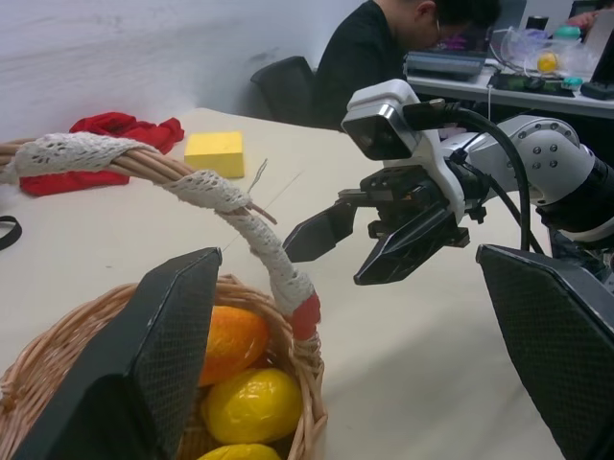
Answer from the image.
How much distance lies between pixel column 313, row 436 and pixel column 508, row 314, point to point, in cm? 15.7
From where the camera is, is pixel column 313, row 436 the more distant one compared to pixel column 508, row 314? yes
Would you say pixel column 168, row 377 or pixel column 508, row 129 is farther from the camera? pixel column 508, row 129
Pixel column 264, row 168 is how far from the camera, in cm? 68.9
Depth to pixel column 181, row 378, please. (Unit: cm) 7.1
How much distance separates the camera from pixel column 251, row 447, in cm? 22.2
